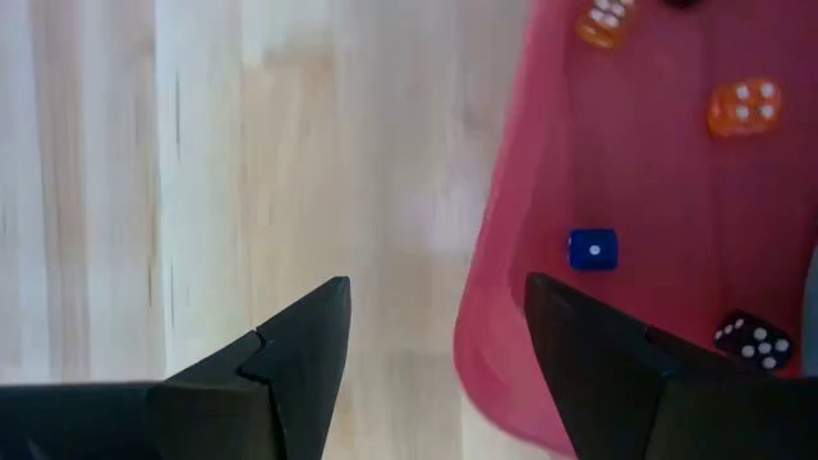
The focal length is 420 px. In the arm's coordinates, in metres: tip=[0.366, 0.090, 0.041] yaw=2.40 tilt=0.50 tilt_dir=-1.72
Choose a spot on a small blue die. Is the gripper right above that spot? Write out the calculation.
Small blue die: at (592, 243)
Where the gripper would land: (473, 285)
Offset right in the image ≈ 0.041 m
Offset up in the image ≈ 0.014 m
Image right, in the arm's axes = (cos(yaw), sin(yaw)) = (cos(2.40), sin(2.40)) = (-0.737, 0.675)
Image up, in the arm's axes = (-sin(yaw), cos(yaw)) = (-0.675, -0.737)
Move = offset right × image right + offset up × image up = 0.041 × (-0.737, 0.675) + 0.014 × (-0.675, -0.737) = (-0.040, 0.017) m
New position = tip + move = (0.366, 0.090) + (-0.040, 0.017) = (0.326, 0.107) m
Length of the move = √((-0.040)² + 0.017²) = 0.043 m
Lined up (within 0.02 m)? 0.043 ≥ 0.02, so no
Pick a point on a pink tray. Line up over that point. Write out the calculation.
Pink tray: at (615, 164)
Where the gripper would land: (473, 285)
Offset right in the image ≈ 0.049 m
Offset up in the image ≈ 0.042 m
Image right, in the arm's axes = (cos(yaw), sin(yaw)) = (cos(2.40), sin(2.40)) = (-0.737, 0.675)
Image up, in the arm's axes = (-sin(yaw), cos(yaw)) = (-0.675, -0.737)
Move = offset right × image right + offset up × image up = 0.049 × (-0.737, 0.675) + 0.042 × (-0.675, -0.737) = (-0.064, 0.002) m
New position = tip + move = (0.366, 0.090) + (-0.064, 0.002) = (0.302, 0.092) m
Length of the move = √((-0.064)² + 0.002²) = 0.064 m
Lined up already (within 0.02 m)? 0.064 ≥ 0.02, so no
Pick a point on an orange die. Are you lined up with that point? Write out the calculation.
Orange die: at (745, 101)
Where the gripper would land: (473, 285)
Offset right in the image ≈ 0.088 m
Offset up in the image ≈ 0.060 m
Image right, in the arm's axes = (cos(yaw), sin(yaw)) = (cos(2.40), sin(2.40)) = (-0.737, 0.675)
Image up, in the arm's axes = (-sin(yaw), cos(yaw)) = (-0.675, -0.737)
Move = offset right × image right + offset up × image up = 0.088 × (-0.737, 0.675) + 0.060 × (-0.675, -0.737) = (-0.105, 0.015) m
New position = tip + move = (0.366, 0.090) + (-0.105, 0.015) = (0.261, 0.105) m
Length of the move = √((-0.105)² + 0.015²) = 0.106 m
Lined up (within 0.02 m)? 0.106 ≥ 0.02, so no
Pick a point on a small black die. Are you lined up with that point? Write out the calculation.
Small black die: at (750, 339)
Where the gripper would land: (473, 285)
Offset right in the image ≈ 0.086 m
Offset up in the image ≈ -0.015 m
Image right, in the arm's axes = (cos(yaw), sin(yaw)) = (cos(2.40), sin(2.40)) = (-0.737, 0.675)
Image up, in the arm's axes = (-sin(yaw), cos(yaw)) = (-0.675, -0.737)
Move = offset right × image right + offset up × image up = 0.086 × (-0.737, 0.675) + (-0.015) × (-0.675, -0.737) = (-0.053, 0.069) m
New position = tip + move = (0.366, 0.090) + (-0.053, 0.069) = (0.313, 0.159) m
Length of the move = √((-0.053)² + 0.069²) = 0.087 m
Lined up (within 0.02 m)? 0.087 ≥ 0.02, so no
